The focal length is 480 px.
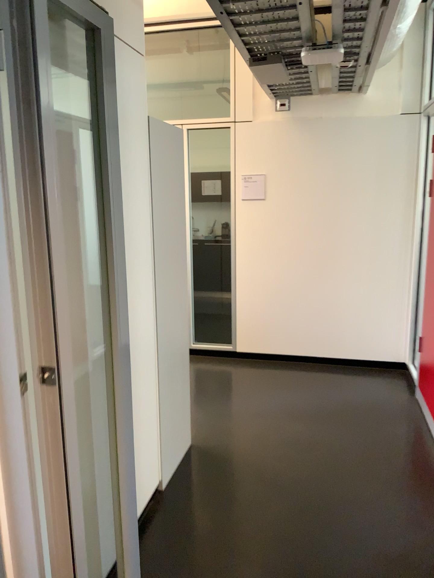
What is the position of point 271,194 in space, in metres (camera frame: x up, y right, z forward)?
(0.78, 0.49, 4.25)

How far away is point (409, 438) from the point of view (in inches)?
120

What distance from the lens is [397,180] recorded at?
398 cm

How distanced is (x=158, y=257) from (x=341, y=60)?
1.53 metres

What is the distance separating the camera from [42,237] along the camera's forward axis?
1247mm

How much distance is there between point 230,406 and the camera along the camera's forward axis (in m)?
3.52

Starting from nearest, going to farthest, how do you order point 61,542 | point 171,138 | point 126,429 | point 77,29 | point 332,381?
point 61,542 → point 77,29 → point 126,429 → point 171,138 → point 332,381

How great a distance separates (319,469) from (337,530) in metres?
0.49

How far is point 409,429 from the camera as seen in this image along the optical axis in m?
3.18

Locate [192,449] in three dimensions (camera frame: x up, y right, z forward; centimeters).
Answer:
(-102, -15, 294)

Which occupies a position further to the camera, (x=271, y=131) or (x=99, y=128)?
(x=271, y=131)

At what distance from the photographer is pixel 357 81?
3.31 meters

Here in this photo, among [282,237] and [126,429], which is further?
[282,237]

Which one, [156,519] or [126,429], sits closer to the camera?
[126,429]

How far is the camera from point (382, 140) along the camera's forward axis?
3.96 m

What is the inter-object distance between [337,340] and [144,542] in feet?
8.87

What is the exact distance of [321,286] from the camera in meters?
4.29

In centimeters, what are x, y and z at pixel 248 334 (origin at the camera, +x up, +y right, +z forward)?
(-49, 31, 453)

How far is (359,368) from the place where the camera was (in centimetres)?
434

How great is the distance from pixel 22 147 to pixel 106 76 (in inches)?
20.8

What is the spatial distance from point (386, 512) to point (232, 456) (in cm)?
89

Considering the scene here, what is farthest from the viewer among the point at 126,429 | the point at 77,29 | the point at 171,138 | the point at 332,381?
the point at 332,381

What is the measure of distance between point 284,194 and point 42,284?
10.6ft
